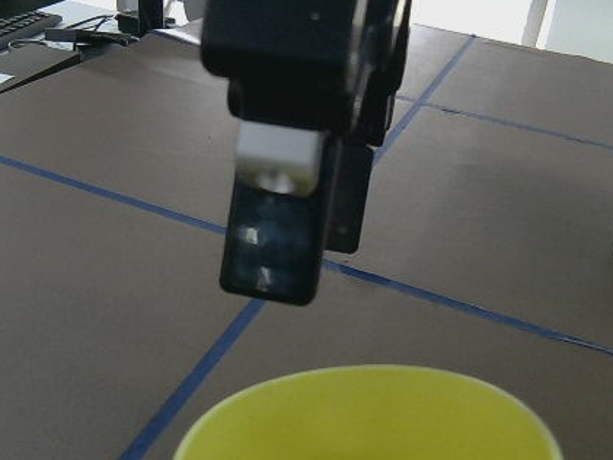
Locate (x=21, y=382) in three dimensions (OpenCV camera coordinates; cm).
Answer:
(-16.3, 8.7, 39.1)

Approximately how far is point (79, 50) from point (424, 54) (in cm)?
52.0

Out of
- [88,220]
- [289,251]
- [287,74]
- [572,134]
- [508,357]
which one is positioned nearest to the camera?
[287,74]

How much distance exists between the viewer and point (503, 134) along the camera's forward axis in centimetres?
79.3

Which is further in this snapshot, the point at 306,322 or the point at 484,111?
the point at 484,111

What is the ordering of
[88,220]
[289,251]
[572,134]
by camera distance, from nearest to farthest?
1. [289,251]
2. [88,220]
3. [572,134]

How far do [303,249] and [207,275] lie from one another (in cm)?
35.7

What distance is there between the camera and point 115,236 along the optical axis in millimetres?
529

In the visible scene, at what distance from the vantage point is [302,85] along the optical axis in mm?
125

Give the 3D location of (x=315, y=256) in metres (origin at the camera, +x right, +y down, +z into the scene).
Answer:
(0.002, 0.006, 0.148)

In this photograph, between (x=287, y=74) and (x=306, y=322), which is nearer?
(x=287, y=74)

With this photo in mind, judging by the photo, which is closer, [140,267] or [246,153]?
[246,153]

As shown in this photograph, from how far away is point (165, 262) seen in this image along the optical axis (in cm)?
50.5

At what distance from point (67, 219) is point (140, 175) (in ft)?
0.304

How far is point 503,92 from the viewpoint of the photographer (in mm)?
923

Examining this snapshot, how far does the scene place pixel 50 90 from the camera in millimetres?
761

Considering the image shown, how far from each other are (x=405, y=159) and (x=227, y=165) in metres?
0.188

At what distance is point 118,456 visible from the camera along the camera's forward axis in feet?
1.165

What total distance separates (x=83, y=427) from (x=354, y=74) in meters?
0.307

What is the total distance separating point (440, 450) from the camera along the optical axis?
0.157 meters

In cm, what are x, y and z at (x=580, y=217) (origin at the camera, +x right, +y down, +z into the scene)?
(25.8, -1.2, 63.3)

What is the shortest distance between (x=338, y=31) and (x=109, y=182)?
1.677 ft

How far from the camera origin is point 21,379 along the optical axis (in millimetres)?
393
